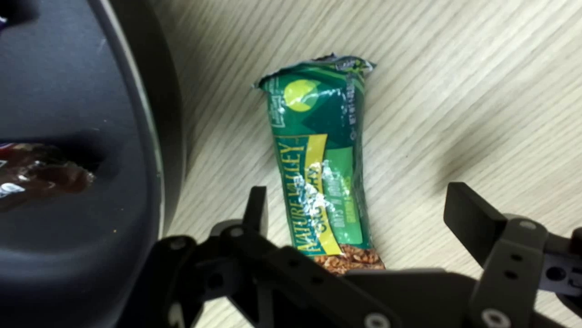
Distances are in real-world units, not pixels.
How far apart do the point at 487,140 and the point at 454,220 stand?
0.044 m

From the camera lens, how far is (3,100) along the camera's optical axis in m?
0.183

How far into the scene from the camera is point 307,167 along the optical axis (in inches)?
5.88

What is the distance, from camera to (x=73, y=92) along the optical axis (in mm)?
178

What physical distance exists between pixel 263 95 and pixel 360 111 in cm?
5.3

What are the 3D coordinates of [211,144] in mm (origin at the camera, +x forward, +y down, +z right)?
(186, -11, -45)

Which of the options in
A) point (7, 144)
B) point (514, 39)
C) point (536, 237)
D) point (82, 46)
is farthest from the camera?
point (7, 144)

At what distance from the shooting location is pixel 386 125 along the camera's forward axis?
16.7cm

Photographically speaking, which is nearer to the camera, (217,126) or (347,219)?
(347,219)

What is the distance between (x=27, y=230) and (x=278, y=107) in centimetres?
19.4

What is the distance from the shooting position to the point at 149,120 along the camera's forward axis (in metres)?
0.113

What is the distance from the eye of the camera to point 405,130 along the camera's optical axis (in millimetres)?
167

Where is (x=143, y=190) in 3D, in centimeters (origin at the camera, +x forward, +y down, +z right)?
(19.6, 1.5, -8.8)

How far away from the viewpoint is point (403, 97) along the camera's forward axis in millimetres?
161

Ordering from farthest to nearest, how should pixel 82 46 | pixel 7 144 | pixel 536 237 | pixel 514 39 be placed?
pixel 7 144
pixel 82 46
pixel 514 39
pixel 536 237

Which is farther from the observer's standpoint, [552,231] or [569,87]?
[552,231]

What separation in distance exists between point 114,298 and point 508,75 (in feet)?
0.766

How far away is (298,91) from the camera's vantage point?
0.453ft

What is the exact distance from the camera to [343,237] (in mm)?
162

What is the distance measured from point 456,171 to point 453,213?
2.8cm

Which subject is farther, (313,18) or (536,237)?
(313,18)

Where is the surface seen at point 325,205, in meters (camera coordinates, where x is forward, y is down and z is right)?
(0.156, 0.019, 0.015)

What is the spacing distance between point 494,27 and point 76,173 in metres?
0.221
